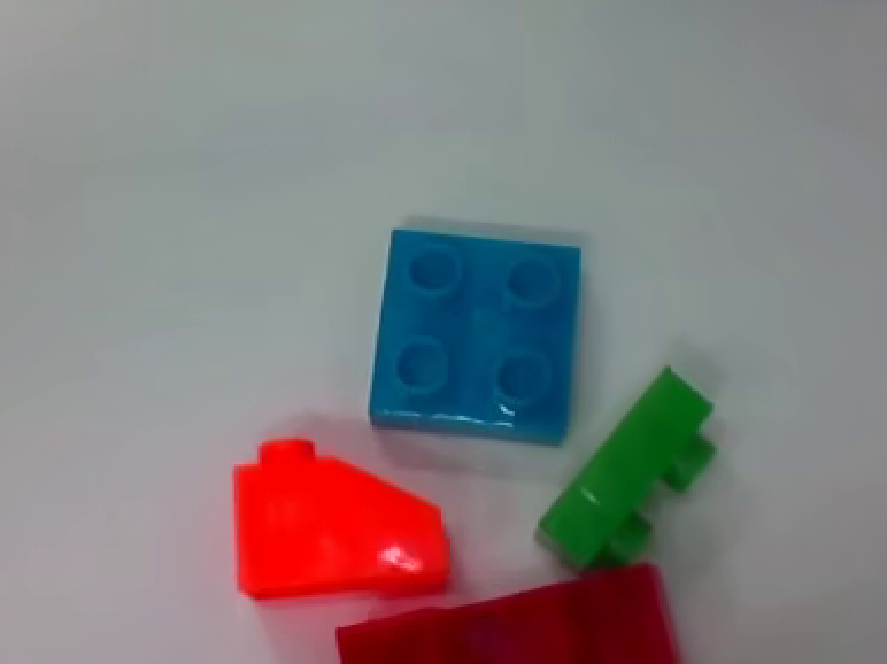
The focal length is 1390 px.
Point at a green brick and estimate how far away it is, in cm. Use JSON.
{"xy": [630, 467], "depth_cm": 20.8}
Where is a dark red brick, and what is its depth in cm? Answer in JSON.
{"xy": [508, 644], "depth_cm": 20.3}
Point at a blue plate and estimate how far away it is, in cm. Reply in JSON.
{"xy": [481, 334], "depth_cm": 21.9}
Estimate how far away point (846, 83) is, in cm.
23.9
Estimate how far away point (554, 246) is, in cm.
22.3
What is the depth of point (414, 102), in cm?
24.3
